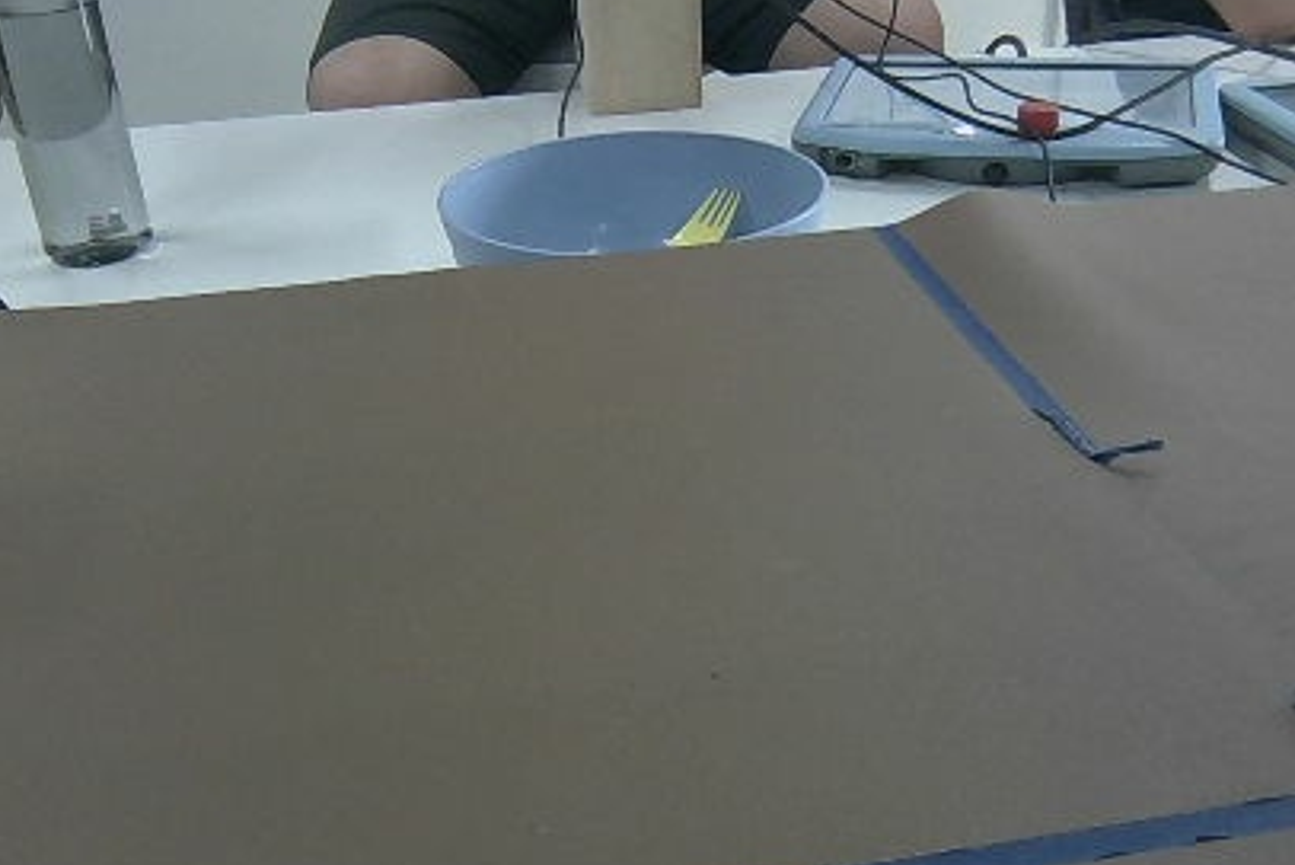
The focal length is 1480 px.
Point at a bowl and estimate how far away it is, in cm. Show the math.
Position in the image: (591, 196)
Opposite edges: (438, 210), (822, 172)
Size in the image = sqrt((822 - 438)^2 + (210 - 172)^2) = 386 px
Real size: about 19.6 cm
Distance = focal length * real size / size in the image = 1480 * 19.6 / 386 = 75.2 cm
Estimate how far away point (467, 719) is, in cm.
38.3
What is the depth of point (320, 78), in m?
1.298
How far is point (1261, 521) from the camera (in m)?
0.450
